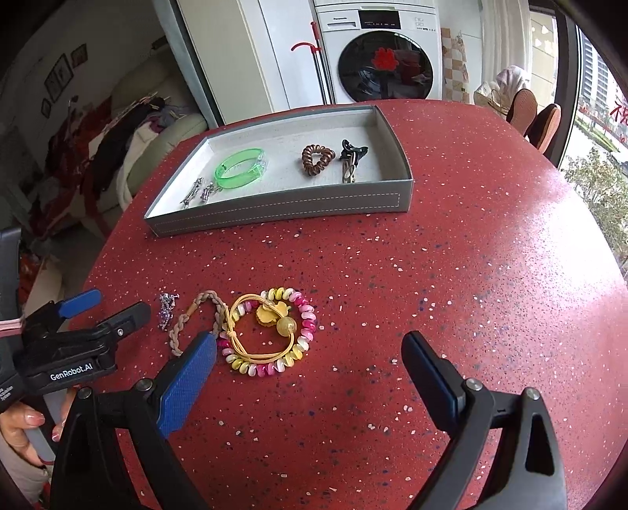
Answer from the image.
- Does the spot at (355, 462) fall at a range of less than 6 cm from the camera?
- no
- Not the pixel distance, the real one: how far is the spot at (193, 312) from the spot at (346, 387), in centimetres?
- 13.7 cm
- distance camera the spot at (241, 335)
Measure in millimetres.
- 169 mm
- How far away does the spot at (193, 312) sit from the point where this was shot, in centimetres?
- 18.8 cm
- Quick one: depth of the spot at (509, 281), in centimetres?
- 14.4 cm
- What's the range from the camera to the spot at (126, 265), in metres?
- 0.256 m
